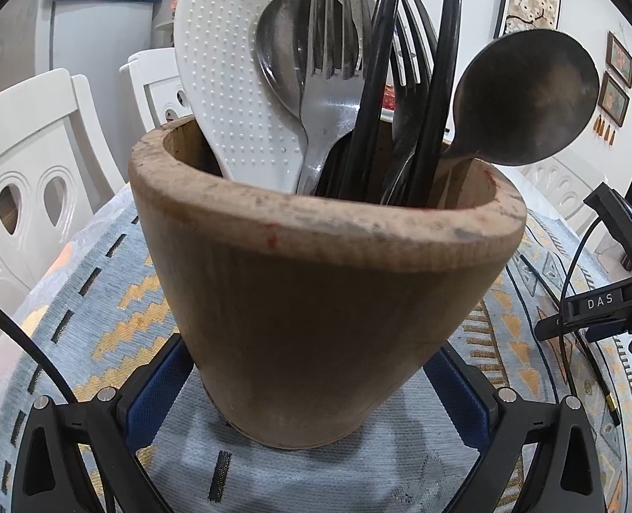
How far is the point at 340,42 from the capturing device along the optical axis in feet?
0.21

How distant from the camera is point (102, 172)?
9.46 inches

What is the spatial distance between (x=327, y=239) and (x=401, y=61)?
7.1 cm

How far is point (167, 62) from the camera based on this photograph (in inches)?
13.40

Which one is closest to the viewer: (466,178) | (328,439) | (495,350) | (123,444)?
(123,444)

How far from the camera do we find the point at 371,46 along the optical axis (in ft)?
0.20

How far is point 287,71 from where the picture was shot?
0.232 ft

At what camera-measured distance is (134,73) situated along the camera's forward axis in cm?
26.9

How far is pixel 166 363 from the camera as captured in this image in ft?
0.26

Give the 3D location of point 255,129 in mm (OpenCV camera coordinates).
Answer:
(-17, -36, 70)

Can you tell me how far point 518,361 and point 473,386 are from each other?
134 millimetres

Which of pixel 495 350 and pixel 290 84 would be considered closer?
pixel 290 84

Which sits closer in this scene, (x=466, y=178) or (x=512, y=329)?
(x=466, y=178)

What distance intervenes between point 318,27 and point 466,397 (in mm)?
124

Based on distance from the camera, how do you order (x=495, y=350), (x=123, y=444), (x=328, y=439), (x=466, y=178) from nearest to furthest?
(x=123, y=444)
(x=466, y=178)
(x=328, y=439)
(x=495, y=350)

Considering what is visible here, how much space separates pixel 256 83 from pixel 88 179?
0.971 feet

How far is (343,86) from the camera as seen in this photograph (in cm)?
7.0

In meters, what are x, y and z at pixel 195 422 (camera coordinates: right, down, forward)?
(-0.056, 0.078, 0.103)

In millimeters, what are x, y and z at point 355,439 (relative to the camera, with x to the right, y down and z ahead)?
(20, 88, 109)

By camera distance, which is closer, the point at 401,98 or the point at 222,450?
the point at 401,98

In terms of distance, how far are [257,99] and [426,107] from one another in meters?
0.05

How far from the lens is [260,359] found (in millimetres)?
45

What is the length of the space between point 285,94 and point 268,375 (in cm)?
7.7
